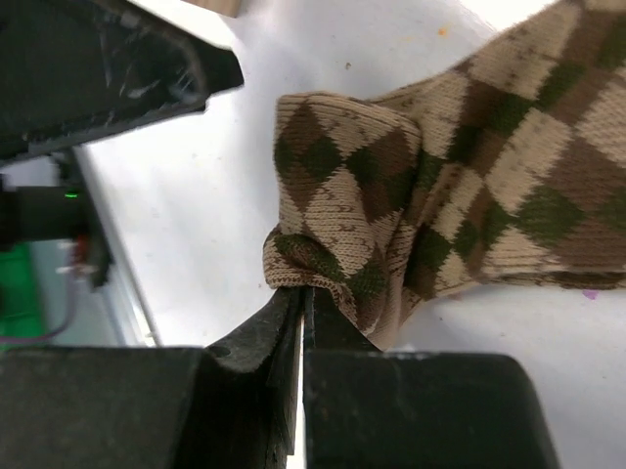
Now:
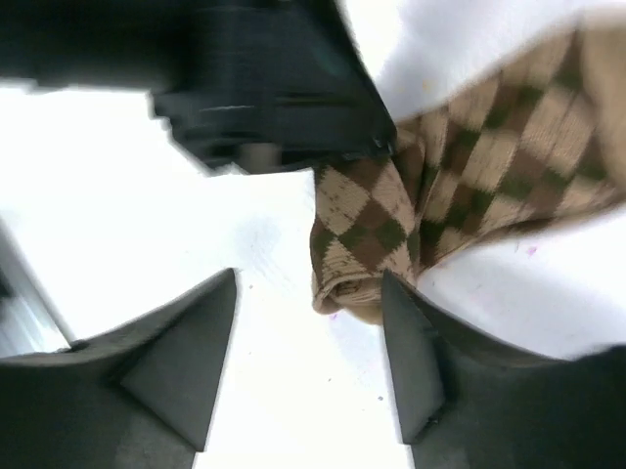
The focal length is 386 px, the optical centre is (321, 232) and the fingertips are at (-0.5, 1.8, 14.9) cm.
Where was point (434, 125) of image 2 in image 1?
[441, 97]
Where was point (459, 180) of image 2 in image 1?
[484, 180]
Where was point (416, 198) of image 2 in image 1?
[401, 202]
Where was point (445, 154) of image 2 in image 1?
[457, 142]
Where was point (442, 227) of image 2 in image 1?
[448, 247]
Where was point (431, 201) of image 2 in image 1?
[439, 206]
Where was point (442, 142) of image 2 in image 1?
[454, 122]
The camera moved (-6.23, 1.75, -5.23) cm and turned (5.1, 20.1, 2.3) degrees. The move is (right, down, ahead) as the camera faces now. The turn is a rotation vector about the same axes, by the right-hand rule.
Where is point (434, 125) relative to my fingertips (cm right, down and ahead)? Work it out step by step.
Same point in image 1: (441, 97)
Lens distortion: small
With the camera's turn undone = (441, 97) rotated by (-5.1, -20.1, -2.3) degrees = (296, 138)
Parallax in x = 296 - 434 = -138 px
Pixels from centre = 296 - 321 = -25 px
Depth = (focal length * move right - pixels from centre * move ahead) / parallax = (386 * (-6.23) - (-25) * (-5.23)) / (-138) = (-2404.78 - 130.75) / (-138) = -2535.53 / (-138) = 18.4 cm
Right of the camera = (x - centre x) * depth / focal length = (434 - 321) * 18.4 / 386 = 5.4 cm
Down from the camera = (y - centre y) * depth / focal length = (125 - 232) * 18.4 / 386 = -5.1 cm
Offset = (right, down, depth) - fingertips = (5.4, -5.1, 18.4) - (-0.5, 1.8, 14.9) = (5.9, -6.9, 3.5) cm
Between the fingers? no
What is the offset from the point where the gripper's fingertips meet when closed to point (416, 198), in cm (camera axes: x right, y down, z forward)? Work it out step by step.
Same point in image 1: (401, 202)
Lens distortion: small
With the camera's turn undone = (401, 202) rotated by (-5.1, -20.1, -2.3) degrees = (263, 236)
Parallax in x = 263 - 416 = -153 px
Pixels from centre = 263 - 321 = -58 px
Depth = (focal length * move right - pixels from centre * move ahead) / parallax = (386 * (-6.23) - (-58) * (-5.23)) / (-153) = (-2404.78 - 303.34) / (-153) = -2708.12 / (-153) = 17.7 cm
Right of the camera = (x - centre x) * depth / focal length = (416 - 321) * 17.7 / 386 = 4.4 cm
Down from the camera = (y - centre y) * depth / focal length = (198 - 232) * 17.7 / 386 = -1.6 cm
Offset = (right, down, depth) - fingertips = (4.4, -1.6, 17.7) - (-0.5, 1.8, 14.9) = (4.9, -3.4, 2.8) cm
Between the fingers? no
